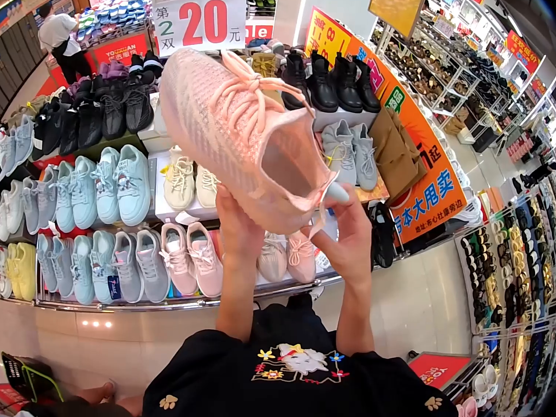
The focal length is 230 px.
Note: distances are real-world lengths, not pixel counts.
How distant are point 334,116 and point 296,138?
0.647 m

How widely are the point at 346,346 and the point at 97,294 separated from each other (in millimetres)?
740

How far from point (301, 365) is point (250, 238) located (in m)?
0.240

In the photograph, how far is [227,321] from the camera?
14.36 inches

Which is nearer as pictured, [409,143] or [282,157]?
[282,157]

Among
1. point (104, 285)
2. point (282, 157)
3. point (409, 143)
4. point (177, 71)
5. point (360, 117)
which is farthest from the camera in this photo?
point (360, 117)

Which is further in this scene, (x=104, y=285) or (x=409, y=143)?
(x=409, y=143)

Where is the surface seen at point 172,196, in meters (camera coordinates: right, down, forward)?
(-0.304, -0.035, 0.602)

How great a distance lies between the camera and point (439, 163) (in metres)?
0.576

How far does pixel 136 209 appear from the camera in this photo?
0.560m

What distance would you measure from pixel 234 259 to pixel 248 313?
5.70 inches

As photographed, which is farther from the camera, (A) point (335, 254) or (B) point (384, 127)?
(B) point (384, 127)

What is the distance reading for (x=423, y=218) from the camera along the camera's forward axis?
2.272 feet

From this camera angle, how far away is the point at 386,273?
1676 millimetres

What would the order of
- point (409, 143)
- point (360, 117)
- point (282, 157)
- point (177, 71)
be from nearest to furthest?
point (177, 71) → point (282, 157) → point (409, 143) → point (360, 117)

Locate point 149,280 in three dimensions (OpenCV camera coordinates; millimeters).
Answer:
(-387, 222, 587)

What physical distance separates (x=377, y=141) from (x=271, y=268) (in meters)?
0.617

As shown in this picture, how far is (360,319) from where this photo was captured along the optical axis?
31.8 cm

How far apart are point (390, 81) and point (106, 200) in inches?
42.65

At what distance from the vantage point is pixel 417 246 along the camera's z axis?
2.424ft

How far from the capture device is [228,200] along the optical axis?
0.784 ft

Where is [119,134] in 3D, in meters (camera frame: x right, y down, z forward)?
(-0.498, -0.238, 0.562)

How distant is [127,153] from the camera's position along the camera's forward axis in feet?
2.014
